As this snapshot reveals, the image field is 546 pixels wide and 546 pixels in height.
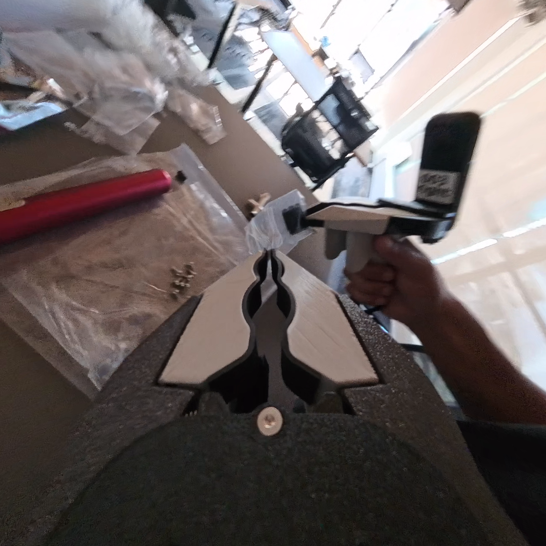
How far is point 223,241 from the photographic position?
225mm

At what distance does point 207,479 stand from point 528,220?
2.563 metres

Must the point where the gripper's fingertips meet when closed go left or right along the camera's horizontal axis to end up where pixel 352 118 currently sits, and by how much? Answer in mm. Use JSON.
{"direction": "right", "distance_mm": 550}

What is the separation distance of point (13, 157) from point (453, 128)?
33.3 centimetres

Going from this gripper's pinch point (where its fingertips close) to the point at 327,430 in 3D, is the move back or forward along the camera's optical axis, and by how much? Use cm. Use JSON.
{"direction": "back", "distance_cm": 10.3}

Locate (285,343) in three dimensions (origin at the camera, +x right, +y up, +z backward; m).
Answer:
(0.004, -0.023, -0.075)

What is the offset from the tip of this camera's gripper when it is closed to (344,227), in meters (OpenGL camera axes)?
(0.055, 0.020, -0.023)

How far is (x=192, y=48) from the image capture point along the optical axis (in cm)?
221.2

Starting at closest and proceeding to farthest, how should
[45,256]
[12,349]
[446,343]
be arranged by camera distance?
[12,349], [45,256], [446,343]

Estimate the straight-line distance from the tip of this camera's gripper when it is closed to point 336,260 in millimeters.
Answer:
218

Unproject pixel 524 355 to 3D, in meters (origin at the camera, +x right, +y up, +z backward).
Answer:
(1.420, -0.465, -1.293)

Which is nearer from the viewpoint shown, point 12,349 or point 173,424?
point 173,424

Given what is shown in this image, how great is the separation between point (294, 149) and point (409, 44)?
457.6 centimetres

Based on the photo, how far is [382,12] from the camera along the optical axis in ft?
13.435

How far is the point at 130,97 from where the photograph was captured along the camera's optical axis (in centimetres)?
21.5

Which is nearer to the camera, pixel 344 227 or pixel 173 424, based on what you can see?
pixel 173 424

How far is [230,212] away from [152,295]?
12.0 cm

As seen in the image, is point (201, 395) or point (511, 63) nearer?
point (201, 395)

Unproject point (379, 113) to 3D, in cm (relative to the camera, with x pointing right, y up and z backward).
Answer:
(231.8, 346.7, -497.3)

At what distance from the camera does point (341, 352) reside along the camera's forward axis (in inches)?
2.83

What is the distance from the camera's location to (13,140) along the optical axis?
0.150 meters

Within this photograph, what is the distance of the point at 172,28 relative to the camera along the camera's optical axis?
2.113 metres

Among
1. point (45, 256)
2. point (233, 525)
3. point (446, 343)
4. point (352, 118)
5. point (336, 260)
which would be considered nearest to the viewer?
point (233, 525)

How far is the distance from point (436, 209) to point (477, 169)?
3.198 m

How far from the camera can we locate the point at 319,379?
0.216 feet

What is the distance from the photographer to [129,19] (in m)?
0.219

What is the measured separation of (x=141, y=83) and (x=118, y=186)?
0.133 meters
